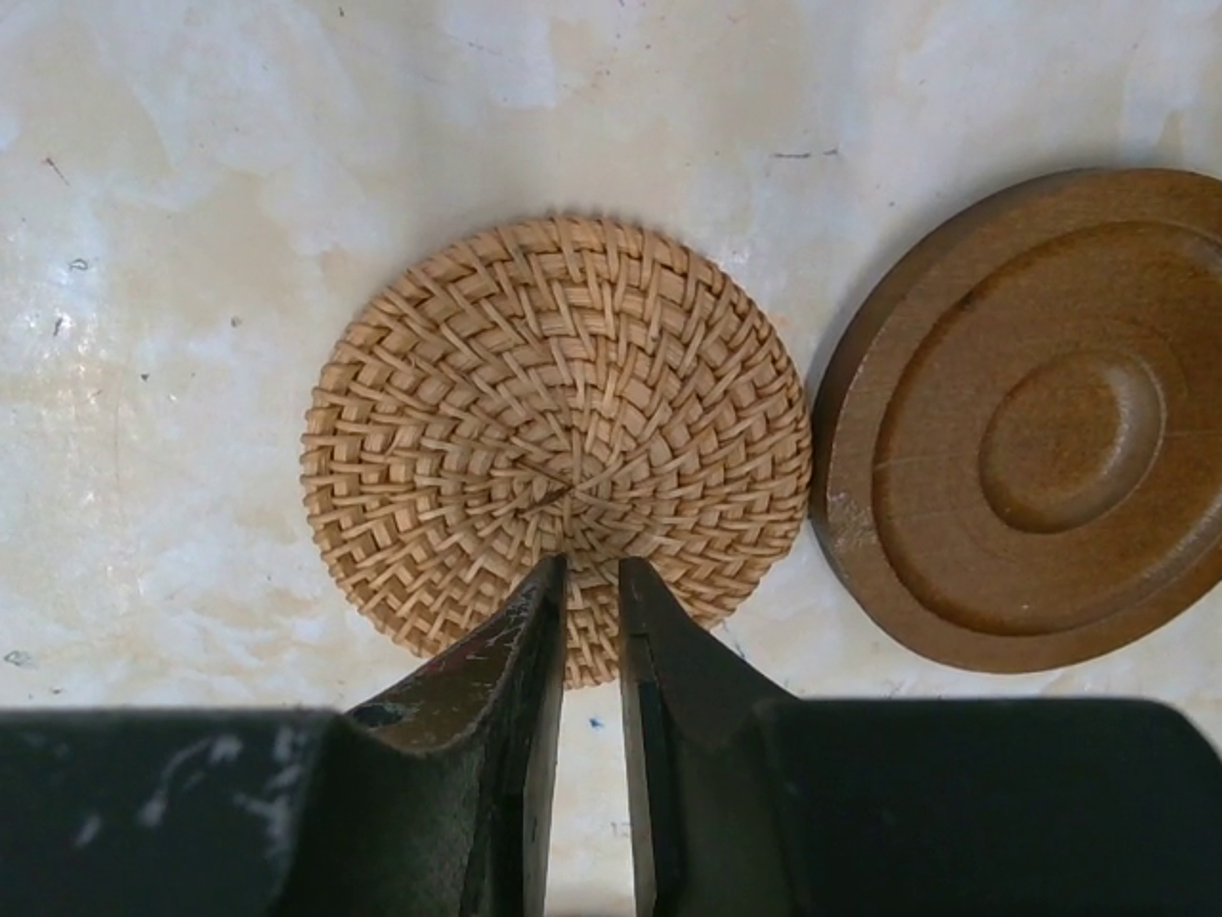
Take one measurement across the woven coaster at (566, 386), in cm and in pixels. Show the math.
Real size ≈ 9.6 cm
Opposite edges: (329, 569), (773, 334)
Size in the image = sqrt((773 - 329)^2 + (569 - 334)^2) = 502 px
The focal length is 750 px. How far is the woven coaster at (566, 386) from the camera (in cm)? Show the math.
Distance = focal length * real size / size in the image = 750 * 9.6 / 502 = 14.3 cm
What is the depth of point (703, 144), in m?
0.131
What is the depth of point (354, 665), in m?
0.162
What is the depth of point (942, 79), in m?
0.132
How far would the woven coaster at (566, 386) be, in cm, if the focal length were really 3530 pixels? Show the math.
Distance = focal length * real size / size in the image = 3530 * 9.6 / 502 = 67.5 cm
